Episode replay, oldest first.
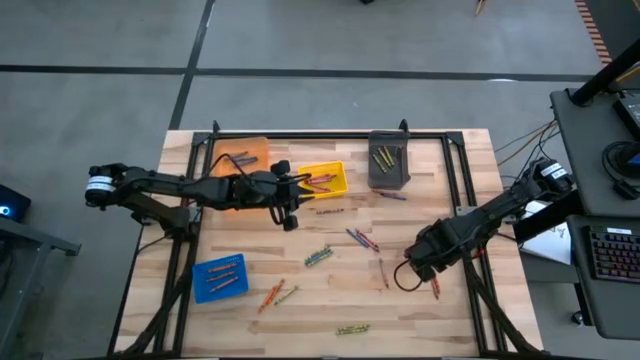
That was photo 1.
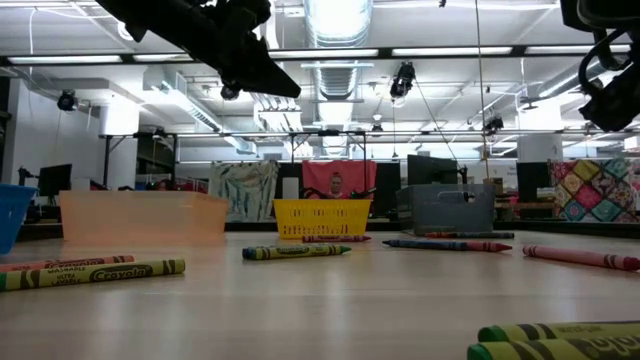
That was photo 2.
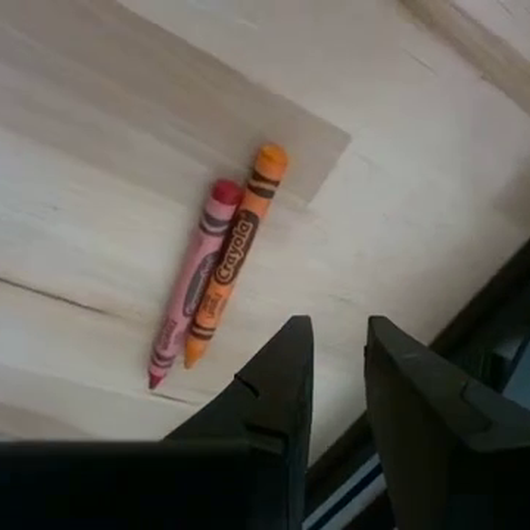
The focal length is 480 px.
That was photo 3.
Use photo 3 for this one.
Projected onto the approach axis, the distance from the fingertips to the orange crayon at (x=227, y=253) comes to 47 millimeters.
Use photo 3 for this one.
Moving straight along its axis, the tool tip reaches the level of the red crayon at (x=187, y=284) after 49 millimeters.
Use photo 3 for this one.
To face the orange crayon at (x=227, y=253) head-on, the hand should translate 34 millimeters to the left and 5 millimeters up.
